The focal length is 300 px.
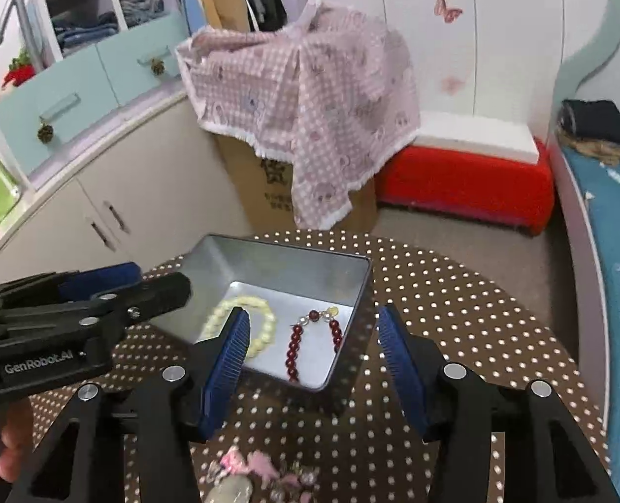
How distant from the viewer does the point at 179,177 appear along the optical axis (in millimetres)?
930

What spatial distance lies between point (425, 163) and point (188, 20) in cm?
107.2

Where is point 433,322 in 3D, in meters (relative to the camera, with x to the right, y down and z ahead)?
(0.098, 0.057, 0.224)

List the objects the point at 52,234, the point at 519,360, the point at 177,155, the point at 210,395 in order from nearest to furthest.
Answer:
1. the point at 210,395
2. the point at 519,360
3. the point at 52,234
4. the point at 177,155

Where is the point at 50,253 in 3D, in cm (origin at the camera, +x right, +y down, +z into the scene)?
(-67.7, 1.2, 58.0)

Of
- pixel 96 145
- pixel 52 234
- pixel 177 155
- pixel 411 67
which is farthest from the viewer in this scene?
pixel 411 67

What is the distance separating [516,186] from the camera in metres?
0.969

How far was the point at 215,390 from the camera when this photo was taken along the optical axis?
7.5cm

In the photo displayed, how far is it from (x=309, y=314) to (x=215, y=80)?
0.832 metres

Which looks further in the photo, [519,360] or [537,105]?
[537,105]

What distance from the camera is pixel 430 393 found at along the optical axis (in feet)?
0.227

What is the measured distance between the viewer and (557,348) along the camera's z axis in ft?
0.569

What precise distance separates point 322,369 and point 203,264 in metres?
0.131

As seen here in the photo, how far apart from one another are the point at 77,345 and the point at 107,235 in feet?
2.738

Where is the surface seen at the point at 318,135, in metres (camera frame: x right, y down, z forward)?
(0.021, -0.291, 0.730)

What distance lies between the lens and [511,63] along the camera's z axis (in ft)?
2.939

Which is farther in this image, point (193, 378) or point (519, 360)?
point (519, 360)

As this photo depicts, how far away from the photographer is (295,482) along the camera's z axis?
0.153 metres

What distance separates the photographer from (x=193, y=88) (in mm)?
834

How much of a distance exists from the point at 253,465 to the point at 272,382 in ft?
0.245

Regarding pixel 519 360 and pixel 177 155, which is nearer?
pixel 519 360

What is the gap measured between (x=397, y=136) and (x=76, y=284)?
114.7 cm

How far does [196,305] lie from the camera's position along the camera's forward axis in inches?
9.77
